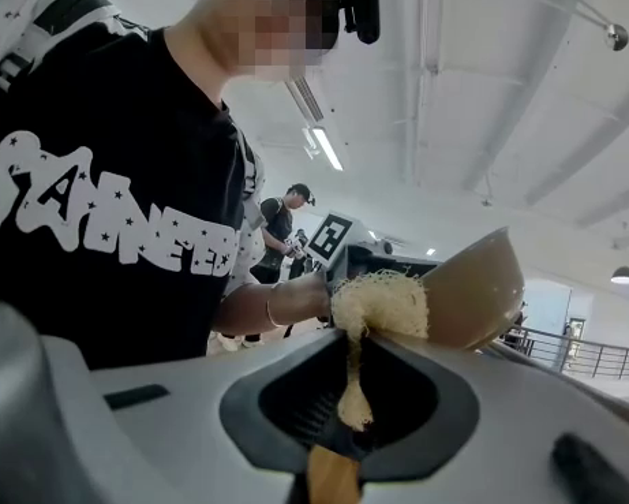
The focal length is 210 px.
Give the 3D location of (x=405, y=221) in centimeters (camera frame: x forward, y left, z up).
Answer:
(528.6, -251.9, 81.1)

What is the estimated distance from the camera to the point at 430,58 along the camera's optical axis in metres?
1.44

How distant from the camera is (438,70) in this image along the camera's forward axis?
1.50m

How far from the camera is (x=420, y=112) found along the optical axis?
216.6cm

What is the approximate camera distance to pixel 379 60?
1.82m

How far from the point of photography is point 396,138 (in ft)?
10.32

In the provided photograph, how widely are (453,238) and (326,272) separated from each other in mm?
5772

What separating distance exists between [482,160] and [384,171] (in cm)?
218.2

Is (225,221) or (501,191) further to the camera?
(501,191)

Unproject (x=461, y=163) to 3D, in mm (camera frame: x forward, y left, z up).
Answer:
(3096, -2803, 1691)

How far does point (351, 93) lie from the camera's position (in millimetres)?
2542

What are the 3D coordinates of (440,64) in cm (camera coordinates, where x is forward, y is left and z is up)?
(143.1, -128.4, 203.7)

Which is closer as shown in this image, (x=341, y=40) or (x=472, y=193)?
(x=341, y=40)

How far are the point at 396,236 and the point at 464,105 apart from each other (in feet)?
13.68

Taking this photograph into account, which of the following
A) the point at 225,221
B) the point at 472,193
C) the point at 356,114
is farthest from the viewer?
the point at 472,193

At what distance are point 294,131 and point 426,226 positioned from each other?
4.06 meters

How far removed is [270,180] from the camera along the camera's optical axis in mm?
5520

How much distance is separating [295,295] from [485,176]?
4592 millimetres

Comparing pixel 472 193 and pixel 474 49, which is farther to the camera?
pixel 472 193

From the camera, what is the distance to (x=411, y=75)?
1744 millimetres

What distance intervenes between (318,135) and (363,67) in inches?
49.01

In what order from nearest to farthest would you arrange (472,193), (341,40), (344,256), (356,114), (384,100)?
(344,256)
(341,40)
(384,100)
(356,114)
(472,193)

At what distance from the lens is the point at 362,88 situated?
2.37 meters
